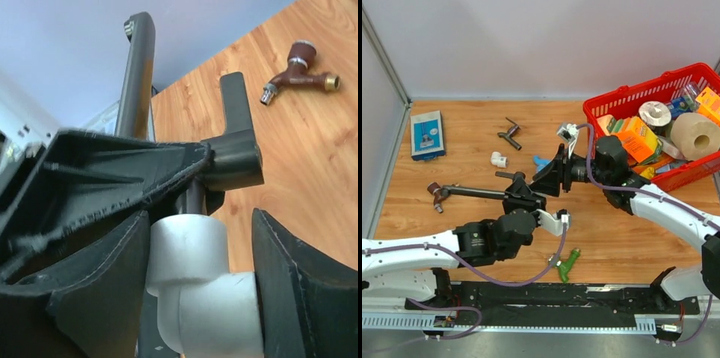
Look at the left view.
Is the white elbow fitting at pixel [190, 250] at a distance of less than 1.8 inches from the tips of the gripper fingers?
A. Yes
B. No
A. Yes
